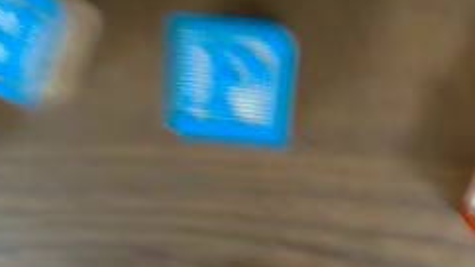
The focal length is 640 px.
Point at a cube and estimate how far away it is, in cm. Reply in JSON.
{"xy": [232, 53], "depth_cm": 16.7}
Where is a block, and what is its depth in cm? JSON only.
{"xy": [6, 30], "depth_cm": 16.5}
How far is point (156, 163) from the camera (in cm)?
20.4
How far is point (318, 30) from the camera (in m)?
0.195
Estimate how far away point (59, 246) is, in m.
0.210
